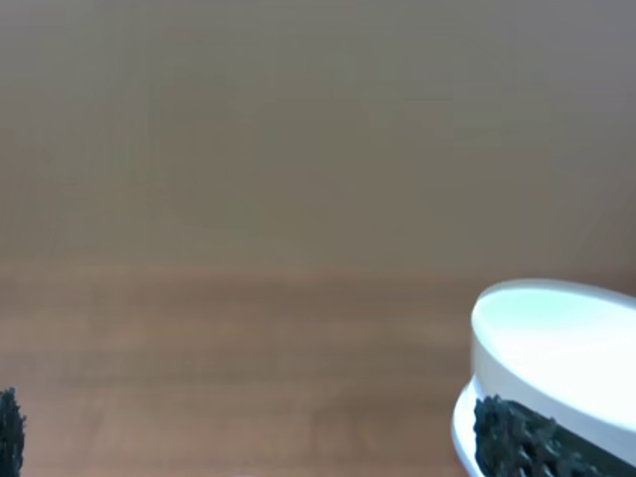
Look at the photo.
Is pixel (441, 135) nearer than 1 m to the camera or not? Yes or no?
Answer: Yes
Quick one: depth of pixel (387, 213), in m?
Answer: 0.652 m
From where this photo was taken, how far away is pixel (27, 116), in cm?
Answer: 52.4 cm
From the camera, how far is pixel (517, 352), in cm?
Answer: 40.5 cm
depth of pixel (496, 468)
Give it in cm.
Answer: 9.8 cm
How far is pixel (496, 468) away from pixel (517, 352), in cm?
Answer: 33.4 cm
